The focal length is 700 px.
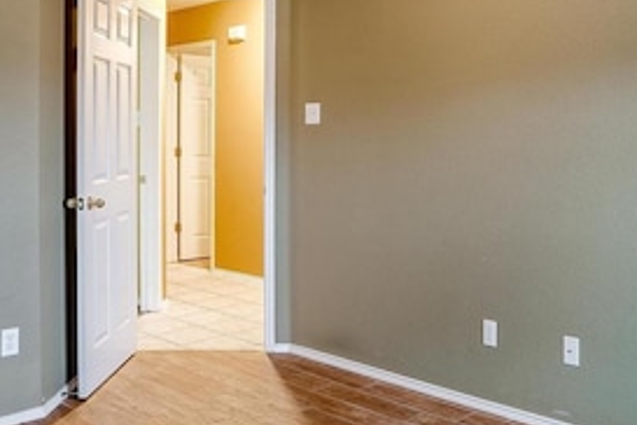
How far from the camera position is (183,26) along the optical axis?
698 centimetres

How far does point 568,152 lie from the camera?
2.84 meters

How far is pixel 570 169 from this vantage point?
2839 millimetres

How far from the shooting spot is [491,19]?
10.1ft

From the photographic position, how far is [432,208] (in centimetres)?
343

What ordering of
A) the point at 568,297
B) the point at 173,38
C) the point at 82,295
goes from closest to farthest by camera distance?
the point at 568,297
the point at 82,295
the point at 173,38

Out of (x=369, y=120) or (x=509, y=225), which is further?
(x=369, y=120)

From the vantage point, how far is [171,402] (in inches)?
138

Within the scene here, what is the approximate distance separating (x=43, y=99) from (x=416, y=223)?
5.99 feet

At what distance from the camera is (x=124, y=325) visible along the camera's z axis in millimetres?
4098

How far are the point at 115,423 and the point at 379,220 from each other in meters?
1.53

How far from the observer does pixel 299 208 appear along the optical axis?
13.5 feet

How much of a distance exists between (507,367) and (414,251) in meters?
0.73

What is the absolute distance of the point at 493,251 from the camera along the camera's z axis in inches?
125

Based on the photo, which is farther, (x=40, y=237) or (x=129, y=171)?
(x=129, y=171)

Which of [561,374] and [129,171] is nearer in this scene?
[561,374]

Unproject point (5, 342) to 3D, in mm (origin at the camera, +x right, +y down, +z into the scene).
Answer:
(-1321, 541, 3299)

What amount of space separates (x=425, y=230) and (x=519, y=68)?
0.94 metres

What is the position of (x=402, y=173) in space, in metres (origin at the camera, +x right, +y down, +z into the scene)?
(0.44, -0.20, 3.56)

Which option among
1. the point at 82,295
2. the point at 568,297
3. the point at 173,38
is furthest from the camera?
the point at 173,38

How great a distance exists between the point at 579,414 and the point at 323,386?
1.30 metres

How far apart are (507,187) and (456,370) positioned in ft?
3.05

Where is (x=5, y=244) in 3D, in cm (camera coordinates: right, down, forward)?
(-132, 12, 326)
